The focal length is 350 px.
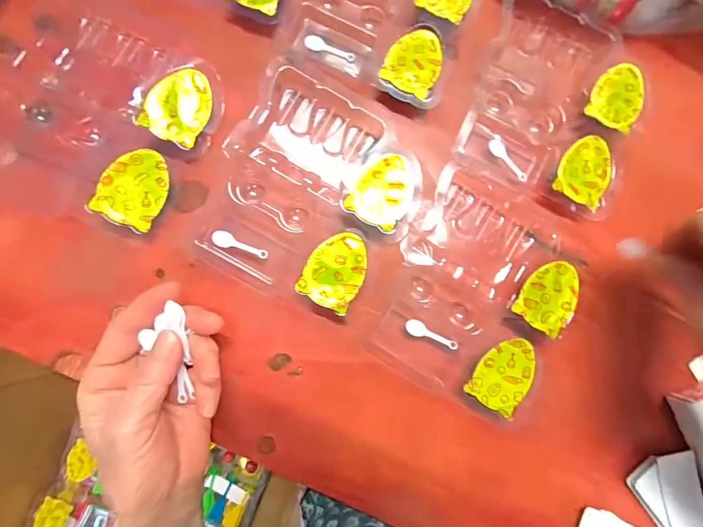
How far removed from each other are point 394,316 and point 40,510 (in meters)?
0.554

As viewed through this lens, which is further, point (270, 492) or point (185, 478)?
point (270, 492)

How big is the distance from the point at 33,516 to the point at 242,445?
0.471 meters

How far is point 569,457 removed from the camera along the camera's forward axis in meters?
0.255

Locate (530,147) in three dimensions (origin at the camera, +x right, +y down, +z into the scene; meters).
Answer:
(0.137, -0.088, 0.268)

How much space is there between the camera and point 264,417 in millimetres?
241

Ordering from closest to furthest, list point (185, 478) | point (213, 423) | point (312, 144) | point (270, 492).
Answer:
point (185, 478) < point (213, 423) < point (312, 144) < point (270, 492)

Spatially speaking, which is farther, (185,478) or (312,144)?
(312,144)

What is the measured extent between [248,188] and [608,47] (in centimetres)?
29.8

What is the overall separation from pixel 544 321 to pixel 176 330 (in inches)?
9.53

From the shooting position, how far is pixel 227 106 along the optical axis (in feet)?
0.812

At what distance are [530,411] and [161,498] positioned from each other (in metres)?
0.249

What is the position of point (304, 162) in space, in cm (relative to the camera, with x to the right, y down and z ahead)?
(-3.5, -7.4, 25.8)

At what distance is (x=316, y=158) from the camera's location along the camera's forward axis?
0.851ft

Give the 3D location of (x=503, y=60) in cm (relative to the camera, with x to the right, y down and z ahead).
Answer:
(12.0, -16.0, 27.5)

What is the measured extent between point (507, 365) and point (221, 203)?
228mm

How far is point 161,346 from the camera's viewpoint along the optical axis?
20.1 cm

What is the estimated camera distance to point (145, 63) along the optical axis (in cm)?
25.5

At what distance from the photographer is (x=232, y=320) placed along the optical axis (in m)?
0.245

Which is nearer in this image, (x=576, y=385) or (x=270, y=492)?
(x=576, y=385)

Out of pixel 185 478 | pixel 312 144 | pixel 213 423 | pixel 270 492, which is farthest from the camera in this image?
pixel 270 492

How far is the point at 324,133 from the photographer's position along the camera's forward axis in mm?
261

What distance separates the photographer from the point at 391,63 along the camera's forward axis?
10.03 inches
